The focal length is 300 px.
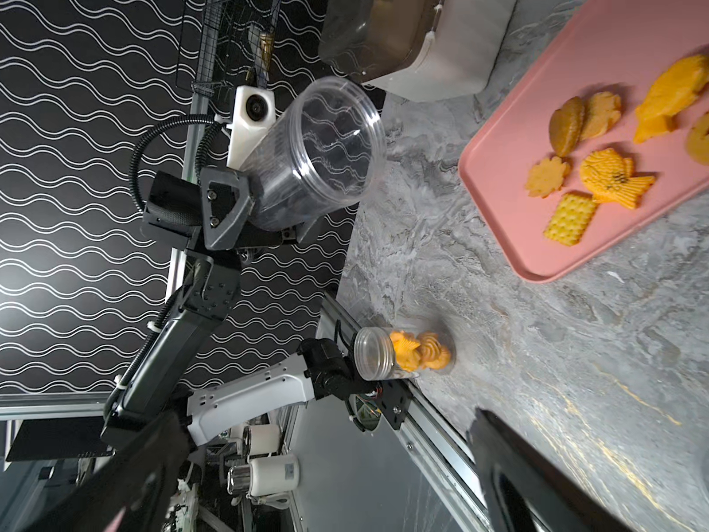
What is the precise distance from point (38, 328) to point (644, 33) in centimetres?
99.4

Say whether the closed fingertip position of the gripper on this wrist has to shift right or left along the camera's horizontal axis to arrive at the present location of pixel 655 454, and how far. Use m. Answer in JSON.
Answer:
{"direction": "right", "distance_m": 0.247}

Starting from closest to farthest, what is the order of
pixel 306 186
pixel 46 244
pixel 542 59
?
pixel 306 186
pixel 542 59
pixel 46 244

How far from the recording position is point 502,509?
91 mm

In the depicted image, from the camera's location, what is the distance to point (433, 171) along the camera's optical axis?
52.2cm

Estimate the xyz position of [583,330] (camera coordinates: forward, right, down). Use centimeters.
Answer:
(31.3, 22.3, 5.8)

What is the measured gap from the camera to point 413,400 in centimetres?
50.2

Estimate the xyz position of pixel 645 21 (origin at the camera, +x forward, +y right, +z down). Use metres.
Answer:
(0.297, 0.270, -0.212)

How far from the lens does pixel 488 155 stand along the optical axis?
428 mm

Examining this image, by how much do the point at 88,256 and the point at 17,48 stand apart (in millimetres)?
339

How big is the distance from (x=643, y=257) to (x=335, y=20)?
1.451 ft

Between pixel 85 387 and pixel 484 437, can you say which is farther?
pixel 85 387

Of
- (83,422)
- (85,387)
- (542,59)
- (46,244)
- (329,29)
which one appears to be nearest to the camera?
(542,59)

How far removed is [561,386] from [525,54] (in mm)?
377

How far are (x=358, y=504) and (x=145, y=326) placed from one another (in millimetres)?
568

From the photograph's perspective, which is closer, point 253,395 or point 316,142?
point 316,142

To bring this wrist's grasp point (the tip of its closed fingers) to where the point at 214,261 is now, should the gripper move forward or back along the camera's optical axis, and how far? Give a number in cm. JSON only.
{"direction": "forward", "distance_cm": 24.3}

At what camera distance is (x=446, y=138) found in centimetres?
50.3

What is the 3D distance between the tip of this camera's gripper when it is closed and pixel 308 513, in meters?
0.868

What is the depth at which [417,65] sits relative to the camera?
387 mm

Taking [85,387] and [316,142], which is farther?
[85,387]

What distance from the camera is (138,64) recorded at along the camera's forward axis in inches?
20.22

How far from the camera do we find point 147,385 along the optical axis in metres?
0.359

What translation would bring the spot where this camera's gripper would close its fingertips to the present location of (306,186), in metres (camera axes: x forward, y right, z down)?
(0.084, -0.022, -0.094)

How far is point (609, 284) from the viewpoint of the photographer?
300 millimetres

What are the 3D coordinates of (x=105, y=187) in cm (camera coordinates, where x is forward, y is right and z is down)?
(53.8, -48.8, -14.3)

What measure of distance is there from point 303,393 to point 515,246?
1.191ft
